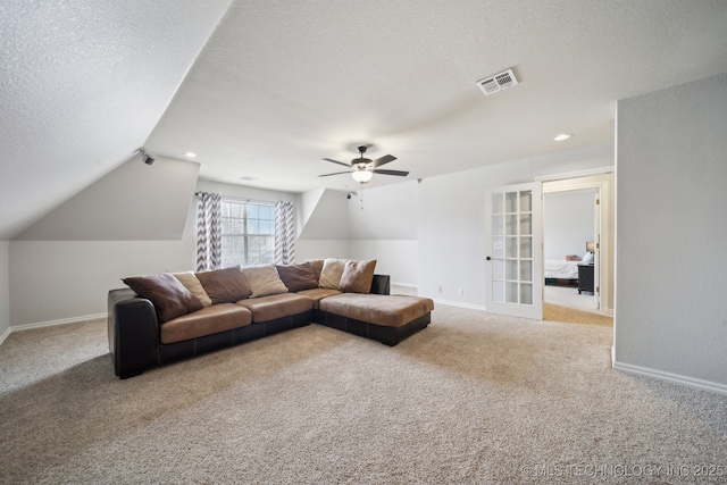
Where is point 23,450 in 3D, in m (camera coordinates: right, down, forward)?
(-1.90, 1.16, 1.54)

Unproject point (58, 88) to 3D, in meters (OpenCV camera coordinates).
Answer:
(-1.62, -0.82, 1.47)

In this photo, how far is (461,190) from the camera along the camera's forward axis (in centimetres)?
482

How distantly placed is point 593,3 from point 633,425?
2464mm

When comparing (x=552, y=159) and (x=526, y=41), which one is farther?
(x=552, y=159)

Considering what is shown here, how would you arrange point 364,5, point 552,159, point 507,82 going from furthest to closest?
point 552,159
point 507,82
point 364,5

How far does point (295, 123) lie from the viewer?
9.29 feet

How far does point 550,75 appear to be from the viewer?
2090 mm

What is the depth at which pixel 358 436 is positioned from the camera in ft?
5.37

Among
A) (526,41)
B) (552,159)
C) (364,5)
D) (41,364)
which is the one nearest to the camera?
(364,5)

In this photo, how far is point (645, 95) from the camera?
234cm

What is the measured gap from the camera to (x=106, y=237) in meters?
4.31

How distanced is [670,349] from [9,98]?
4.59m

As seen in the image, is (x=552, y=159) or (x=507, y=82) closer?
(x=507, y=82)

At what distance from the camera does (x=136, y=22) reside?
4.28 ft

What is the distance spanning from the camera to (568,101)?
8.14 ft

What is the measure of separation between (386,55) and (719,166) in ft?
8.68

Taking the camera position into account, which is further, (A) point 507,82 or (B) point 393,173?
(B) point 393,173

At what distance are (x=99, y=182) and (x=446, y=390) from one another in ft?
16.4

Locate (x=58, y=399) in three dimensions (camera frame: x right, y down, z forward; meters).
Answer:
(-2.25, 1.16, 2.04)

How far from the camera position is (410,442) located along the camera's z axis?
5.21ft

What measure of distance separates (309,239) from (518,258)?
15.5 ft

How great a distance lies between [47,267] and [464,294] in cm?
631
